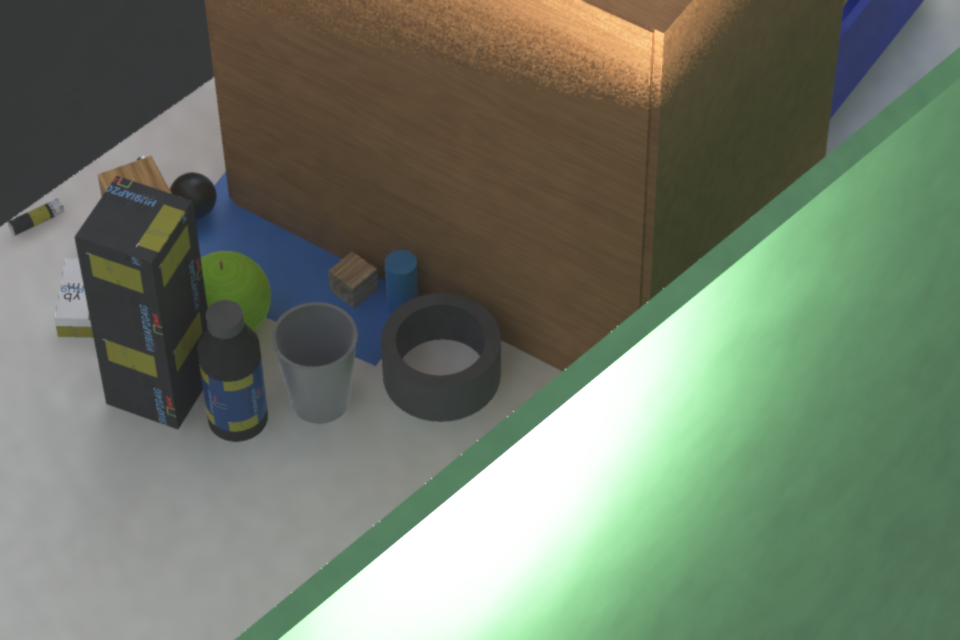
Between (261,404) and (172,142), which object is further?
(172,142)

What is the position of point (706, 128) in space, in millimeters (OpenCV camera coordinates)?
(178, -150, 2260)

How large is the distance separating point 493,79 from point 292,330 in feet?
1.023

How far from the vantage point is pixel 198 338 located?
2410 millimetres

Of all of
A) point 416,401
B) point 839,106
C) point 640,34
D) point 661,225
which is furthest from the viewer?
point 839,106

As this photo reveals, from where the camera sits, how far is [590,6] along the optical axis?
2.107 metres

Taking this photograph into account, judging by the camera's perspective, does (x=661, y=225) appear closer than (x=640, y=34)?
No

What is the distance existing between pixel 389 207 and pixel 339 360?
0.514ft

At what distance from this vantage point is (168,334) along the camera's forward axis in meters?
2.343

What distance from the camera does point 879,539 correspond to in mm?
2572

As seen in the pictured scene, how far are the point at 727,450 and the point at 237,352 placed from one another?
0.422 m

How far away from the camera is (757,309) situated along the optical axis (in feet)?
6.813

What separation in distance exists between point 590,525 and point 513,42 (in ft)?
1.249

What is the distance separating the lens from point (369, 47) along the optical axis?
7.557ft

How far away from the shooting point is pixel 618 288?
7.655 ft

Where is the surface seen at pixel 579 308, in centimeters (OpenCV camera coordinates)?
(8.2, -1.0, 238.6)

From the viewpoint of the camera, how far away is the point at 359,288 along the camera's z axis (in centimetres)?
249.8

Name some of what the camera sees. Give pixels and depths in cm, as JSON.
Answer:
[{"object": "bottle", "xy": [232, 374], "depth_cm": 235.4}, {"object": "box", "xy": [145, 299], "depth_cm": 230.4}]
